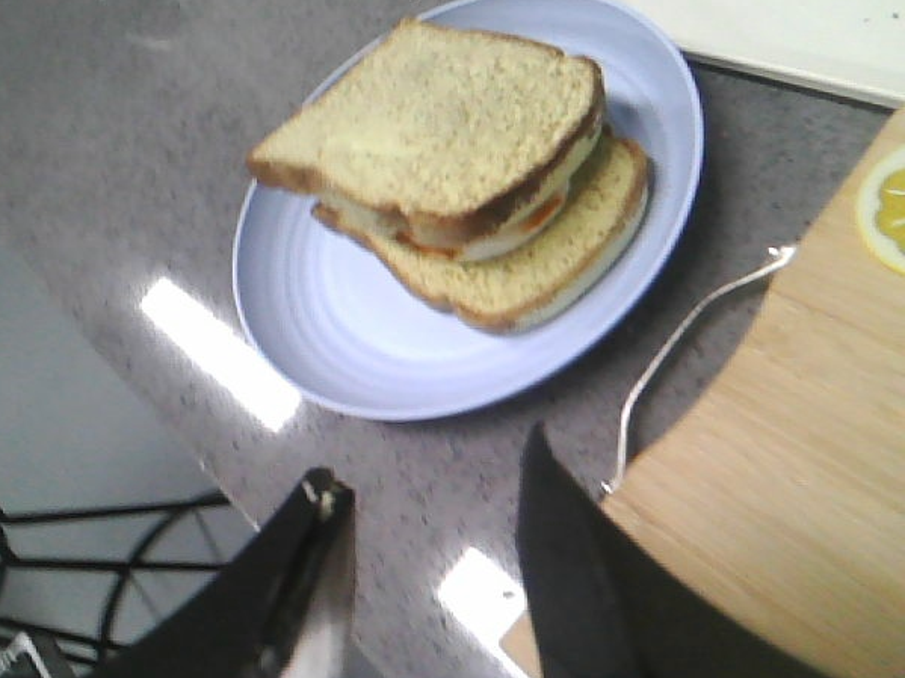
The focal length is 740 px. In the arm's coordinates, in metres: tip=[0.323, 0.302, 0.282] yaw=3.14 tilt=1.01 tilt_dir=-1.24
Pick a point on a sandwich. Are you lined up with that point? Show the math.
Sandwich: at (463, 154)
Spot straight below the gripper: (676, 657)
Error right in the image ≈ -0.030 m
Error up in the image ≈ 0.173 m
Image right, in the arm's axes = (cos(yaw), sin(yaw)) = (cos(3.14), sin(3.14)) = (-1.000, 0.002)
Image up, in the arm's axes = (-sin(yaw), cos(yaw)) = (-0.002, -1.000)
Move = error right × image right + error up × image up = -0.030 × (-1.000, 0.002) + 0.173 × (-0.002, -1.000) = (0.030, -0.173) m
Goal = tip + move = (0.323, 0.302) + (0.030, -0.173) = (0.353, 0.129) m
Distance to move = √(0.030² + (-0.173)²) = 0.176 m
Lined up (within 0.02 m)? 0.176 ≥ 0.02, so no
